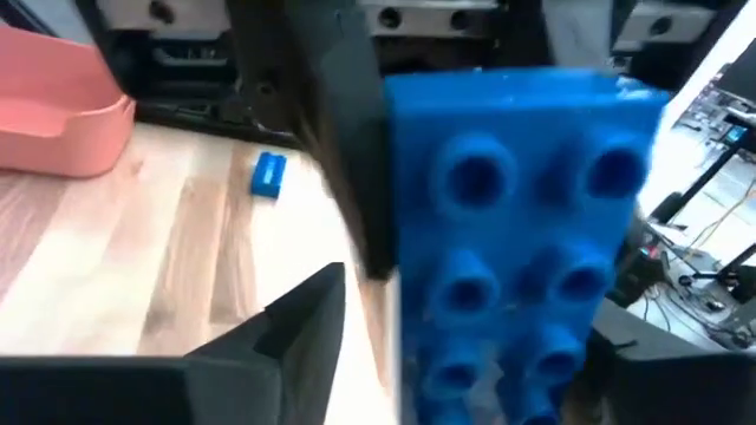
Ignore everything else; how wide is the blue block at (272, 163) in centimeters? No need to be exact. Answer: 3 cm
